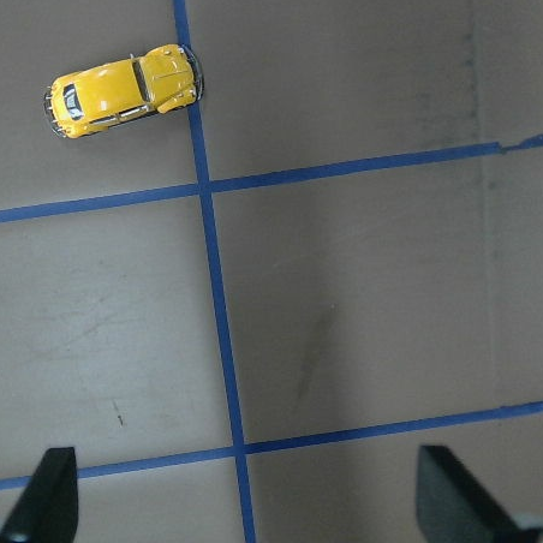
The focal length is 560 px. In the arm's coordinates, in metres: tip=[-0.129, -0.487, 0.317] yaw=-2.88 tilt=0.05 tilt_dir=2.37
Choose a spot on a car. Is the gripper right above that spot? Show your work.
Car: at (90, 101)
Where the gripper would land: (212, 268)
Offset right in the picture ≈ -0.092 m
Offset up in the picture ≈ 0.135 m
Picture right, in the arm's axes = (cos(yaw), sin(yaw)) = (cos(-2.88), sin(-2.88)) = (-0.966, -0.259)
Picture up, in the arm's axes = (-sin(yaw), cos(yaw)) = (0.259, -0.966)
Move = offset right * picture right + offset up * picture up = -0.092 * (-0.966, -0.259) + 0.135 * (0.259, -0.966) = (0.124, -0.107) m
Target = tip + move = (-0.129, -0.487) + (0.124, -0.107) = (-0.005, -0.594) m
Length of the move = sqrt(0.124^2 + (-0.107)^2) = 0.164 m
Lined up (within 0.02 m)? 0.164 >= 0.02, so no
